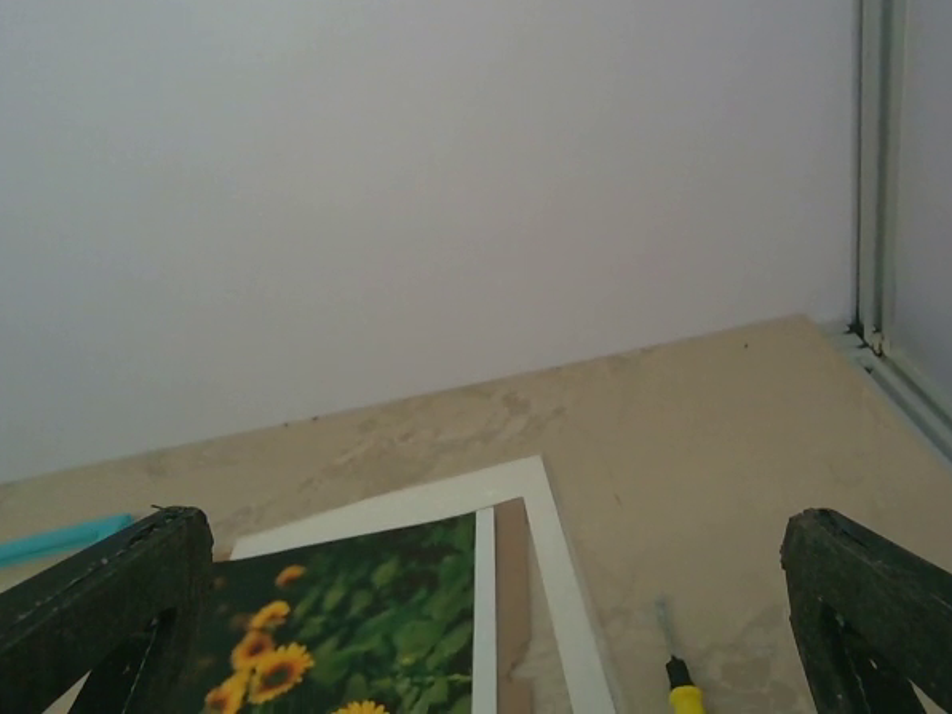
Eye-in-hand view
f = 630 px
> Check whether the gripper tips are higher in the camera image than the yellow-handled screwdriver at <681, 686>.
yes
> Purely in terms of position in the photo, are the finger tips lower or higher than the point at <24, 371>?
lower
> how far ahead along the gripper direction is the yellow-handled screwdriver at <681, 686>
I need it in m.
0.166 m
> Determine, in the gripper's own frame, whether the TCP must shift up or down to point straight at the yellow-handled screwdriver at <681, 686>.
down
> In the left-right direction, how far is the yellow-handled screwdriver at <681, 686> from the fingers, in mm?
right by 108 mm
